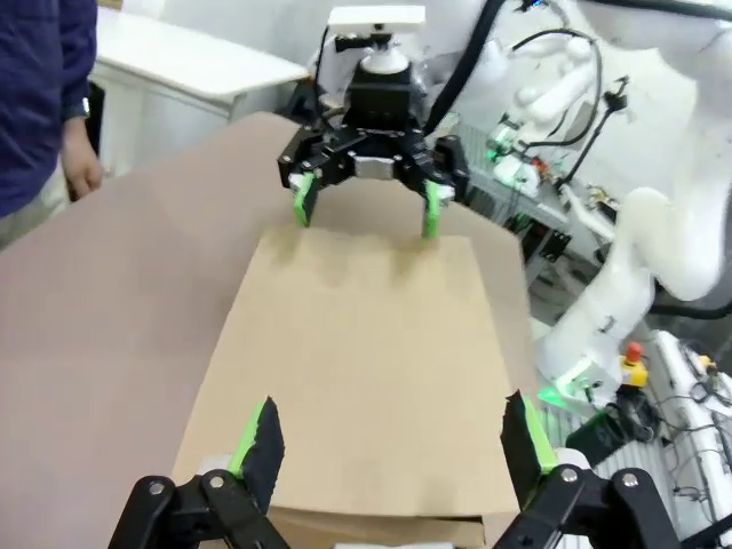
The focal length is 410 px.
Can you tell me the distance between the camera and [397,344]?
10.59 inches

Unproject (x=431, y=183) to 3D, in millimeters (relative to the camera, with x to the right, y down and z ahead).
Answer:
(48, -72, 298)

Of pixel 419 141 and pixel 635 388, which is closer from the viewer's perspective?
pixel 419 141

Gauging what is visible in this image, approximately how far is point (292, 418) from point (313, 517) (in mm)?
57

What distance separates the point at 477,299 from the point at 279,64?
3.784 ft

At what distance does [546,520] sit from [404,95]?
31.9 cm

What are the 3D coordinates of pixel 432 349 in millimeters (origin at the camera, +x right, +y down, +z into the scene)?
(43, 45, 267)

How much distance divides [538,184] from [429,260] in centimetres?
163.5

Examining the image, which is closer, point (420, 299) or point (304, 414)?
point (304, 414)

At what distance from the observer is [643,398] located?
0.719 m

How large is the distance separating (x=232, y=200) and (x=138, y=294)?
0.690 ft

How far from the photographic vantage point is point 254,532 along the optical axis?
8.0 cm

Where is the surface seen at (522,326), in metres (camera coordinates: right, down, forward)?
(0.223, 0.066, 0.565)

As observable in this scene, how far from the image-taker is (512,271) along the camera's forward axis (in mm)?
687

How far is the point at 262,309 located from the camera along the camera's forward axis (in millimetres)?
282

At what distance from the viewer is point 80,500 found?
0.659 feet

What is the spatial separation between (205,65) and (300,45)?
2.268m

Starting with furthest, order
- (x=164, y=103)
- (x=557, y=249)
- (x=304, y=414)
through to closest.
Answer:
(x=557, y=249) > (x=164, y=103) > (x=304, y=414)

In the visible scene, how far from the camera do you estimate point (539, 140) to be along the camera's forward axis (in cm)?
157.1

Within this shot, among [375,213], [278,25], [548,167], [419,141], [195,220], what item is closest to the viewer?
[419,141]

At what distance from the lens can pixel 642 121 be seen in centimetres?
253.2

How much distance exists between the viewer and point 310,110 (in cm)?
278.7

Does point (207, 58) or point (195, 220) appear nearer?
point (195, 220)
